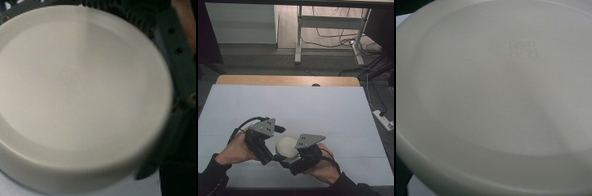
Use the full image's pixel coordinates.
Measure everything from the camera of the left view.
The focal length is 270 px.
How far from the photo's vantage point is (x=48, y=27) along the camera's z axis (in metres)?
0.134

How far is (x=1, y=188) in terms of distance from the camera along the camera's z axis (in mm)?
222

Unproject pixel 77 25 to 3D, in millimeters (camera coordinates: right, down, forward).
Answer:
(-10, -36, 136)

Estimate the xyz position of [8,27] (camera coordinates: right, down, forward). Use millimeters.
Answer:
(-45, -36, 132)

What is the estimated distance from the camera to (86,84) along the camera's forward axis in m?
0.125

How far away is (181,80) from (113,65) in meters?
0.039

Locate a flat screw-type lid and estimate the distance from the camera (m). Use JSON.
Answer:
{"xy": [70, 98], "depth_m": 0.120}

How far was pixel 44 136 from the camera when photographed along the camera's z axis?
0.110 meters

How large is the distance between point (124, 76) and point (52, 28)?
4.3 centimetres

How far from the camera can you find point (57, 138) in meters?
0.110

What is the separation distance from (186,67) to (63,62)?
2.53 inches

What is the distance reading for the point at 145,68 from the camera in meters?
0.133

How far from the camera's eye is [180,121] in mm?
150

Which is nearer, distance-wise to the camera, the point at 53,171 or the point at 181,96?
the point at 53,171

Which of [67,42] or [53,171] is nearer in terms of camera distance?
[53,171]

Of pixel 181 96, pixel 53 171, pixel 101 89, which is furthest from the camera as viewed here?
pixel 181 96

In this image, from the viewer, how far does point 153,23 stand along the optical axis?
0.153 meters

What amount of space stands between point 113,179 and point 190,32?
0.095m
